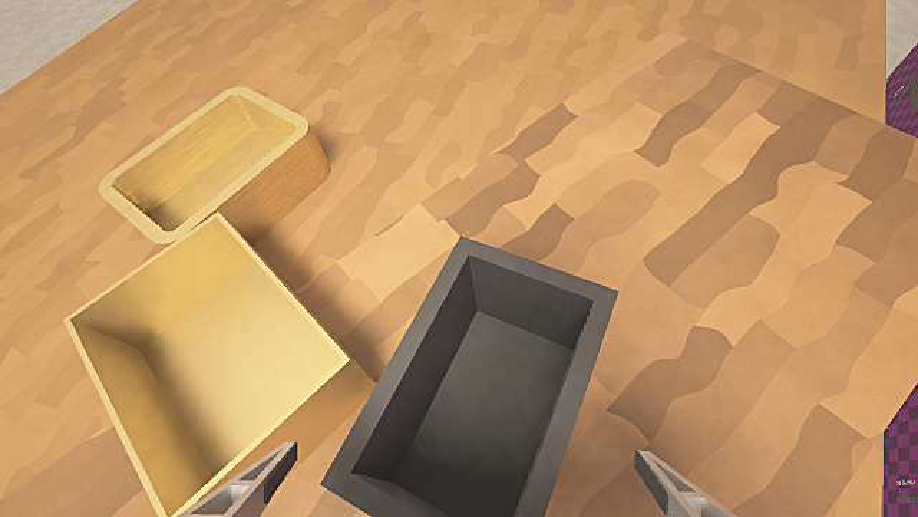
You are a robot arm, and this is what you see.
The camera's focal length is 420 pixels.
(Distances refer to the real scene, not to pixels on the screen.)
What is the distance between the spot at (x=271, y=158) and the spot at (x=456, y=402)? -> 18.6 centimetres
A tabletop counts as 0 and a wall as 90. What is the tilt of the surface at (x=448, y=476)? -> 0 degrees
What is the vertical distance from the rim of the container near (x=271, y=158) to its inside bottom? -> 3.3 centimetres
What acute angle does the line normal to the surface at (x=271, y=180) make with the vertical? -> 90 degrees
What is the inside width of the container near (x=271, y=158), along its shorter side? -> 7.3 centimetres
